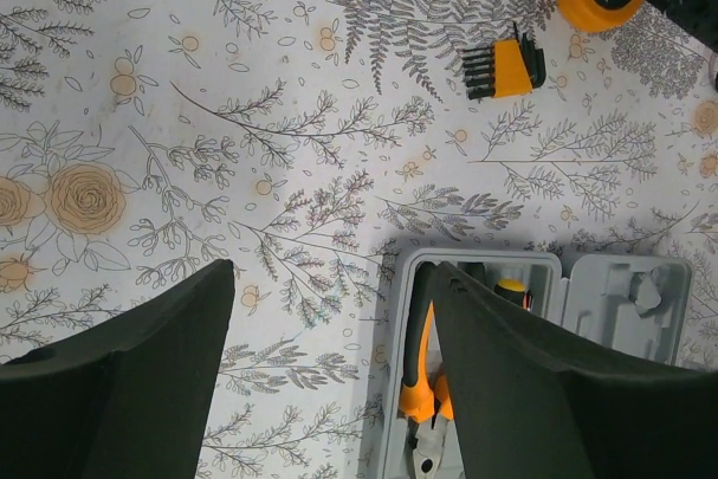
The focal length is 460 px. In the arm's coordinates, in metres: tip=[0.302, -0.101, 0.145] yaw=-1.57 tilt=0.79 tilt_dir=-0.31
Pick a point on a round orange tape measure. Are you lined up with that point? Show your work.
Round orange tape measure: at (595, 4)
Going straight down, the gripper lands at: (268, 213)
Error right in the image ≈ 0.212 m
Error up in the image ≈ 0.133 m
Image right, in the arm's axes = (cos(yaw), sin(yaw)) = (cos(-1.57), sin(-1.57)) = (0.001, -1.000)
Image up, in the arm's axes = (-sin(yaw), cos(yaw)) = (1.000, 0.001)
Move = error right × image right + error up × image up = 0.212 × (0.001, -1.000) + 0.133 × (1.000, 0.001) = (0.133, -0.212) m
Target = tip + move = (0.302, -0.101) + (0.133, -0.212) = (0.435, -0.313) m
Distance to move = √(0.133² + (-0.212)²) = 0.250 m
Lined up (within 0.02 m)? 0.250 ≥ 0.02, so no
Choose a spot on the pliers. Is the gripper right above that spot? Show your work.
Pliers: at (425, 405)
Going straight down, the gripper lands at: (268, 213)
Error right in the image ≈ 0.095 m
Error up in the image ≈ -0.127 m
Image right, in the arm's axes = (cos(yaw), sin(yaw)) = (cos(-1.57), sin(-1.57)) = (0.001, -1.000)
Image up, in the arm's axes = (-sin(yaw), cos(yaw)) = (1.000, 0.001)
Move = error right × image right + error up × image up = 0.095 × (0.001, -1.000) + (-0.127) × (1.000, 0.001) = (-0.127, -0.095) m
Target = tip + move = (0.302, -0.101) + (-0.127, -0.095) = (0.175, -0.196) m
Distance to move = √((-0.127)² + (-0.095)²) = 0.159 m
Lined up (within 0.02 m)? 0.159 ≥ 0.02, so no
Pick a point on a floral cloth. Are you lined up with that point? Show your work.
Floral cloth: at (193, 92)
Going straight down, the gripper lands at: (268, 213)
Error right in the image ≈ -0.041 m
Error up in the image ≈ 0.069 m
Image right, in the arm's axes = (cos(yaw), sin(yaw)) = (cos(-1.57), sin(-1.57)) = (0.001, -1.000)
Image up, in the arm's axes = (-sin(yaw), cos(yaw)) = (1.000, 0.001)
Move = error right × image right + error up × image up = -0.041 × (0.001, -1.000) + 0.069 × (1.000, 0.001) = (0.069, 0.041) m
Target = tip + move = (0.302, -0.101) + (0.069, 0.041) = (0.371, -0.060) m
Distance to move = √(0.069² + 0.041²) = 0.080 m
Lined up (within 0.02 m)? 0.080 ≥ 0.02, so no
